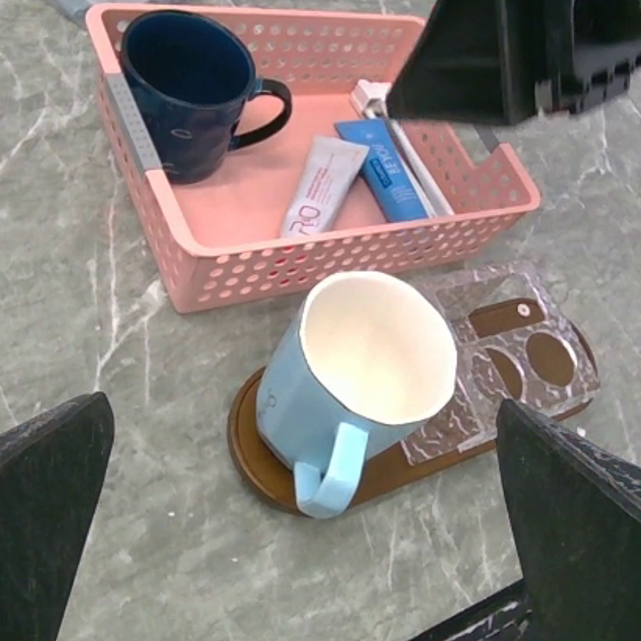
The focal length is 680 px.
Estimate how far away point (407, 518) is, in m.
0.439
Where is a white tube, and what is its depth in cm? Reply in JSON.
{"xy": [332, 166], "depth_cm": 54.3}
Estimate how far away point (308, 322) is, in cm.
32.3
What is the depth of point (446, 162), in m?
0.585
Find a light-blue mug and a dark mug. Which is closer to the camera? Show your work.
Light-blue mug: at (342, 356), depth ≈ 36.4 cm
Dark mug: at (186, 60), depth ≈ 48.6 cm
Depths: 36.4 < 48.6
Answer: light-blue mug
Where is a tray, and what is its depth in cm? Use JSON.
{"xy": [387, 473], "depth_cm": 42.0}
